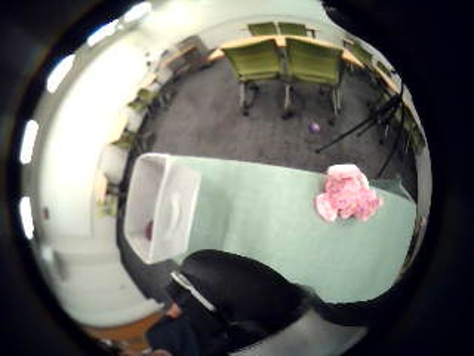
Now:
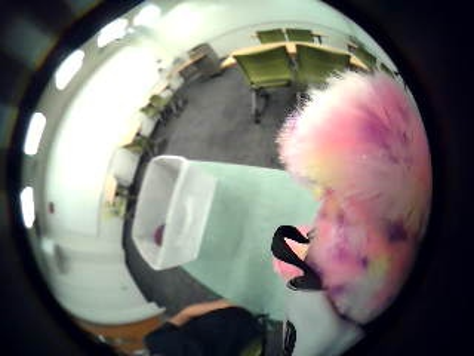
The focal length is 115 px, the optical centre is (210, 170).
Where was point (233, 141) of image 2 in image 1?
[221, 134]
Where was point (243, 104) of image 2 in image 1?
[232, 97]
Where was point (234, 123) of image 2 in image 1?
[222, 116]
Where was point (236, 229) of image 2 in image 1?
[221, 221]
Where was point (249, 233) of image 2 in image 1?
[234, 225]
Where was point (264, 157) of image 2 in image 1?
[252, 150]
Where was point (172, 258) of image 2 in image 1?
[162, 252]
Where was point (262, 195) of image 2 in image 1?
[245, 188]
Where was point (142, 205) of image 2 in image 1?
[131, 203]
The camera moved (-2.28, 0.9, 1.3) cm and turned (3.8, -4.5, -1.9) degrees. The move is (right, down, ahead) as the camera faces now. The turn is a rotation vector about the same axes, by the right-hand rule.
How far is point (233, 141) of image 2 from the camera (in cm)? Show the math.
In image 1: (221, 134)
Lens distortion: small
Corrected for the turn = (221, 134) rotated by (-3.8, 4.5, 1.9) degrees = (231, 142)
Parallax in x = 231 - 233 = -2 px, too small to triangulate
Depth ≈ 132.1 cm
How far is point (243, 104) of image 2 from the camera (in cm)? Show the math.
In image 1: (232, 97)
Lens distortion: too large to triangulate
Depth ≈ 145.9 cm
